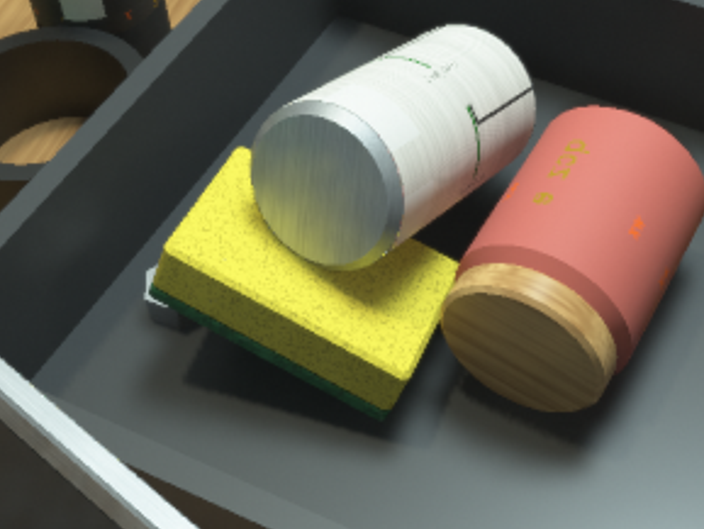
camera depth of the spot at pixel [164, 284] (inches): 22.8
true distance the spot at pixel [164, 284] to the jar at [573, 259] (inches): 6.0
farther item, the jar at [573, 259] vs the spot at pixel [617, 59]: spot at pixel [617, 59]
